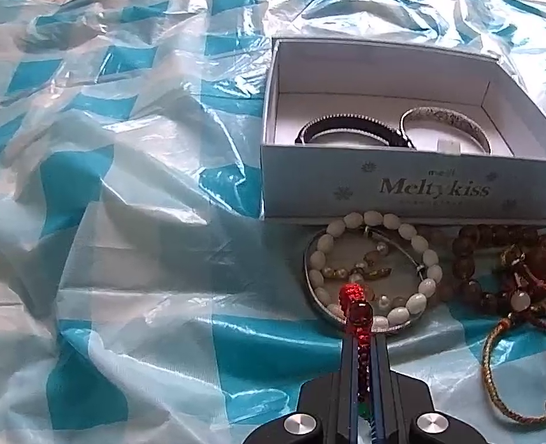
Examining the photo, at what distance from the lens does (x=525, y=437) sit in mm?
121

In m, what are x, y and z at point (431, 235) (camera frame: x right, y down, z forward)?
(0.084, 0.007, 0.197)

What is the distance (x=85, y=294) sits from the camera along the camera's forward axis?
165mm

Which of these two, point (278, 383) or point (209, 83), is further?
point (209, 83)

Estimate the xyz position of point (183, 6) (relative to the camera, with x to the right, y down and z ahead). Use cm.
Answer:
(-12.3, -26.3, 42.7)

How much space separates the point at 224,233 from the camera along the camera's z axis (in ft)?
0.609

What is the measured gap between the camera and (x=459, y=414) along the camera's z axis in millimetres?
134

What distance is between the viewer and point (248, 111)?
10.91 inches

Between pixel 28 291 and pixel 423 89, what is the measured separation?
0.309 metres

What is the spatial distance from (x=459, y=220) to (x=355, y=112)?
0.120 meters

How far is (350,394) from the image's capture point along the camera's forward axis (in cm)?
8.7

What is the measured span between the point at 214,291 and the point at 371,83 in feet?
0.672

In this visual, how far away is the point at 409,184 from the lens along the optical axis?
0.185 meters

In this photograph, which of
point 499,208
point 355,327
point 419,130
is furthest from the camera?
point 419,130

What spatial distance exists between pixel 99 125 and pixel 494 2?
53.9 cm

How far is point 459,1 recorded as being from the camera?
40.2cm

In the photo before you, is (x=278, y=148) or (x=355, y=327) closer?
(x=355, y=327)

